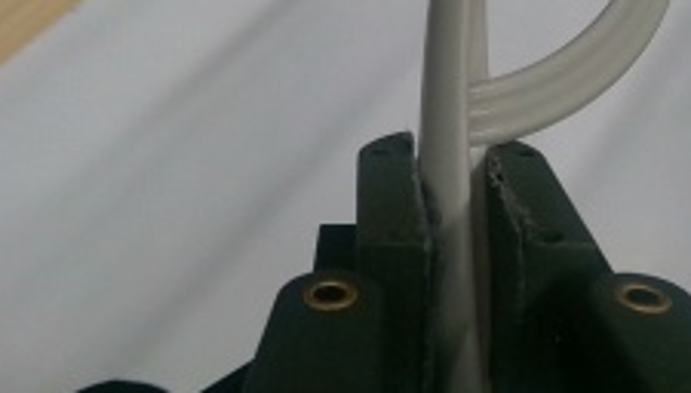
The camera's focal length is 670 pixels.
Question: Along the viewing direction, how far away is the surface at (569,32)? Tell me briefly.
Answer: The depth of the surface at (569,32) is 37.8 cm.

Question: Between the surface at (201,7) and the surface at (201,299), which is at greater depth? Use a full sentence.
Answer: Of the two, the surface at (201,7) and the surface at (201,299), the farther is the surface at (201,7).

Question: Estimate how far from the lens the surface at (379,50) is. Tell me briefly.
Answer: The surface at (379,50) sits 37.1 cm from the camera.

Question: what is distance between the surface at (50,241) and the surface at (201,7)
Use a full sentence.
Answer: From the surface at (50,241) to the surface at (201,7) it is 15.3 cm.

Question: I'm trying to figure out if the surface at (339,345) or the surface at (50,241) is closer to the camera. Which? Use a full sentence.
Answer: Between the surface at (339,345) and the surface at (50,241), the one more in the foreground is the surface at (339,345).

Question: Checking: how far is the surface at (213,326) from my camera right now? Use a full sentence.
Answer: The z-distance from the camera to the surface at (213,326) is 30.4 cm.

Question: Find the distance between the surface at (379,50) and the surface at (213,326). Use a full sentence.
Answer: A straight line from the surface at (379,50) to the surface at (213,326) would be 17.3 cm long.

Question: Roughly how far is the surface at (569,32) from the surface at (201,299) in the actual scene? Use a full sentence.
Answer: The estimated distance from the surface at (201,299) to the surface at (569,32) is 25.2 cm.

